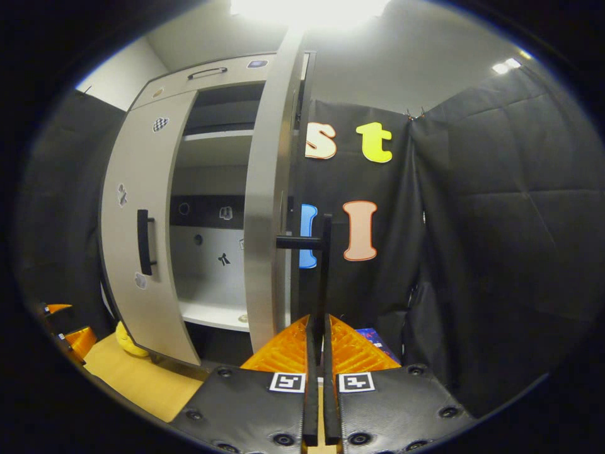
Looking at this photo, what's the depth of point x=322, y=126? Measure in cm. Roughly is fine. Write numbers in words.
ninety-four centimetres
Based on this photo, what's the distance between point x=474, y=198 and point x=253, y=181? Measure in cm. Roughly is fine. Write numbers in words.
seventy-four centimetres
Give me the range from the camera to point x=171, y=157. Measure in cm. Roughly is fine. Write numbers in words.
thirty-three centimetres
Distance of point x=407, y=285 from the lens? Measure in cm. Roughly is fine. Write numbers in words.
eighty-six centimetres
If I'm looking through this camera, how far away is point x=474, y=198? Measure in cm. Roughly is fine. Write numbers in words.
fifty-one centimetres
